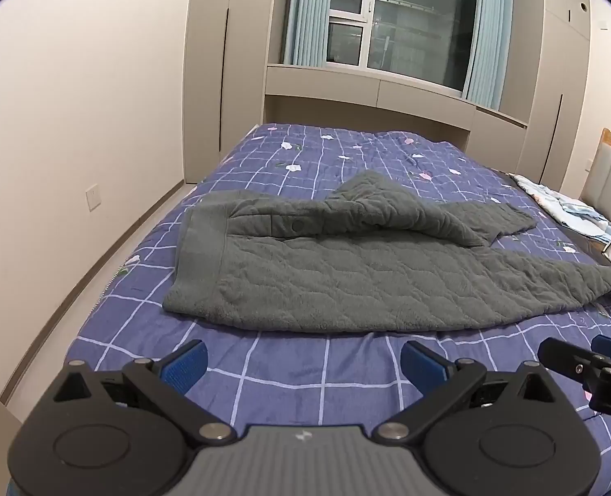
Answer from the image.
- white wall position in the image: (77, 130)
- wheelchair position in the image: No wheelchair visible
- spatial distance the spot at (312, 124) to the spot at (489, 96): 1492 millimetres
